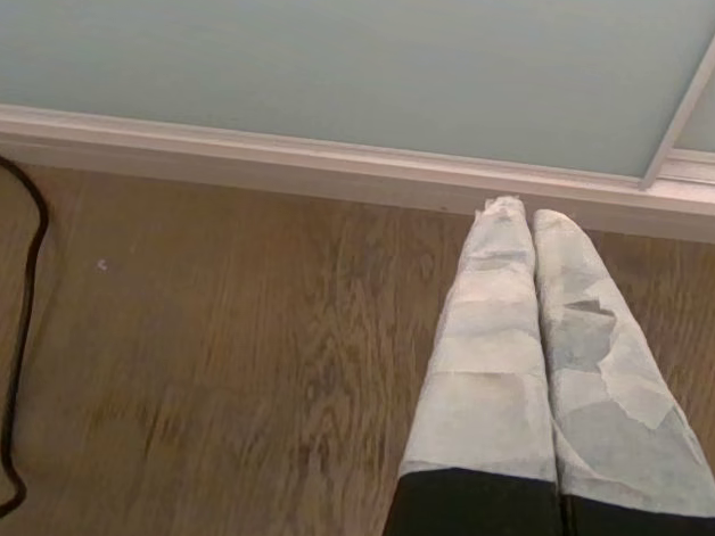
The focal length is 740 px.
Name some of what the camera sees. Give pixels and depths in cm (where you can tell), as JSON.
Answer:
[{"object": "pale frame rail", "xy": [296, 162], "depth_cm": 75.6}, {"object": "black cable", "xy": [25, 310]}]

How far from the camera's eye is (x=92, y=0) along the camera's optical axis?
60.4 cm

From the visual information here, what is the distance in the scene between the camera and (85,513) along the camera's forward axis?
2.243ft

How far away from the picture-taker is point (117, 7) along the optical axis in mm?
607

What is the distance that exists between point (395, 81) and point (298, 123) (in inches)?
5.05

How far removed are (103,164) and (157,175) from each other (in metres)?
0.058

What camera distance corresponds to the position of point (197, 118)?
0.746 metres

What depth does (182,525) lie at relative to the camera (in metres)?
0.671

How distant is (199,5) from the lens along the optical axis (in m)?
0.584

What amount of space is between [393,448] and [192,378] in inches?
8.11

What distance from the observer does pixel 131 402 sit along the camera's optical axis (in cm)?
72.2

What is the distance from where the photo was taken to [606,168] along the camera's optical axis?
2.265 ft

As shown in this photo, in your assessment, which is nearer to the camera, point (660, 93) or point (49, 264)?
point (660, 93)

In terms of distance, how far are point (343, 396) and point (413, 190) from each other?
0.222 m

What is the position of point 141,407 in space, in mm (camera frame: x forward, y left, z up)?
(718, 200, -131)

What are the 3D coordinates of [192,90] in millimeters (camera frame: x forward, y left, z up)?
(697, 149, 164)
